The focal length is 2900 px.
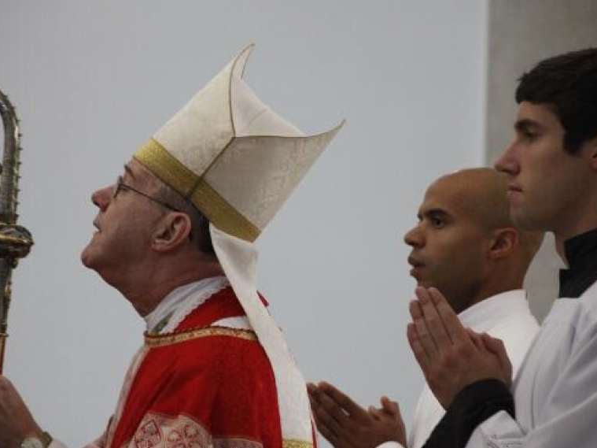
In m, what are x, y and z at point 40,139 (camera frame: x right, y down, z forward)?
(-1.29, -0.42, 14.45)

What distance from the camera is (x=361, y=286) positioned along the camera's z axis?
14.0m

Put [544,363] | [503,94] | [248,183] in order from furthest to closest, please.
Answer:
[503,94]
[248,183]
[544,363]

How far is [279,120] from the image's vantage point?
7555 mm

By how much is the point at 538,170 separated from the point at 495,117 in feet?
23.9

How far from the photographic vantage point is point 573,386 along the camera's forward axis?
5560mm

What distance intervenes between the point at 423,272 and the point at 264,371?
2028 millimetres

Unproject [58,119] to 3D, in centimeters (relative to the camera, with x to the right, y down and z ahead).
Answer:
(-120, -52, 1447)

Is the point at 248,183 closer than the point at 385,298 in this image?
Yes

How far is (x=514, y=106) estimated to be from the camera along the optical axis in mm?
13175

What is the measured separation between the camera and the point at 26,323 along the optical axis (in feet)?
46.5

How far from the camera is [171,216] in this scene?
725 centimetres

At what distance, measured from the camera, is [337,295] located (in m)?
14.0

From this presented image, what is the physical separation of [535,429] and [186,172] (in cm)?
197

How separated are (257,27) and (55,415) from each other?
7.27ft

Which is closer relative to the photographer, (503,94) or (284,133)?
(284,133)

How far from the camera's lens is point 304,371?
13875mm

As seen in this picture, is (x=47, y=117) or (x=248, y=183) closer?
(x=248, y=183)

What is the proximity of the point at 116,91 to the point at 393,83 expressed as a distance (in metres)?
1.40

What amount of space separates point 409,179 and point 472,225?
17.0 feet

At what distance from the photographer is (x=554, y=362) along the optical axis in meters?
5.73

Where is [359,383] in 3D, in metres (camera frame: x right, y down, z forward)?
(0.29, 0.76, 13.80)

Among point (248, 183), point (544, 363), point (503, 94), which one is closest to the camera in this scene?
point (544, 363)
